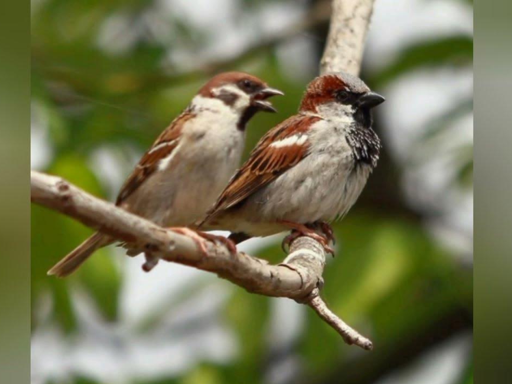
The physical length of the house sparrow located at <187, 161> comes to roughly 13.6 cm.
The real width of the house sparrow located at <187, 161> is roughly 5.9 cm.
The depth of the house sparrow located at <187, 161> is 58.1 cm.
